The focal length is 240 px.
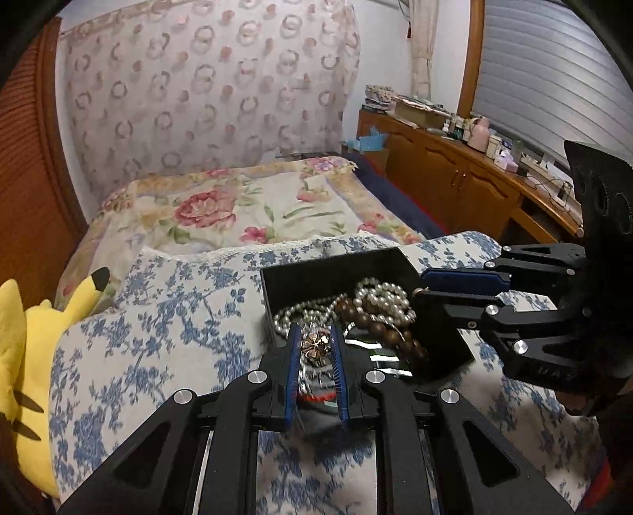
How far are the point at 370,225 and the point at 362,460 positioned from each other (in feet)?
2.545

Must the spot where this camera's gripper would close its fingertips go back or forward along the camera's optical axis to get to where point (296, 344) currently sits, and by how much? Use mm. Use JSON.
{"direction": "back", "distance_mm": 27}

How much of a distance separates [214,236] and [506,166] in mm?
1472

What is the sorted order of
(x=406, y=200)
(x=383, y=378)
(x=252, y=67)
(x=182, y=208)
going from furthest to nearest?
(x=252, y=67) → (x=406, y=200) → (x=182, y=208) → (x=383, y=378)

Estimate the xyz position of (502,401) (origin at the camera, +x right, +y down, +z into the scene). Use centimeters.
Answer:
(18.3, 12.9, 16.1)

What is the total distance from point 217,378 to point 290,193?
0.906 meters

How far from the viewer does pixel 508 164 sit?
946 millimetres

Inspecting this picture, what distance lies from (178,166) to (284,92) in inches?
38.97

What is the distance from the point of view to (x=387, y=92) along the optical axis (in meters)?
1.591

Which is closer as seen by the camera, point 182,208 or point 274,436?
point 274,436

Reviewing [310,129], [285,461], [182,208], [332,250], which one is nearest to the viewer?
[285,461]

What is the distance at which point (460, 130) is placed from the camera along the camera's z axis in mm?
1314

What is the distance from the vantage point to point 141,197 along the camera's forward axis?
85.3 cm

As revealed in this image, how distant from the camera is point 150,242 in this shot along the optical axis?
2.249 feet

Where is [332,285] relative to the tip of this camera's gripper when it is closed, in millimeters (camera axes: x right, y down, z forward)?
(15, -20, 92)

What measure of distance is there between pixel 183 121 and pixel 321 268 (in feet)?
5.971

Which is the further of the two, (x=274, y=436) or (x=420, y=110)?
(x=420, y=110)

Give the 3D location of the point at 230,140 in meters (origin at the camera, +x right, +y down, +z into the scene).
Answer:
(-0.660, -0.984, 1.592)

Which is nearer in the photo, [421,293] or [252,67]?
[421,293]

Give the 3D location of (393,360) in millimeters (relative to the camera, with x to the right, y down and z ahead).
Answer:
(57, 67, 166)

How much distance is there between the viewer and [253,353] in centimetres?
19.5

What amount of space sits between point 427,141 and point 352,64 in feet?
3.071

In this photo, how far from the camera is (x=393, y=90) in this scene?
1.712 m

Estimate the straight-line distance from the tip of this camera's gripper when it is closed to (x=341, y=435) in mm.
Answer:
92

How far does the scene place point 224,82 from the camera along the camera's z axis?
125.8 centimetres

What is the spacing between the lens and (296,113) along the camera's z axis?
1.633 metres

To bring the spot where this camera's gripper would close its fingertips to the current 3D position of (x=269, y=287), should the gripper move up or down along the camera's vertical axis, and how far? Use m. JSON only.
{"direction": "up", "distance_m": 0.020}
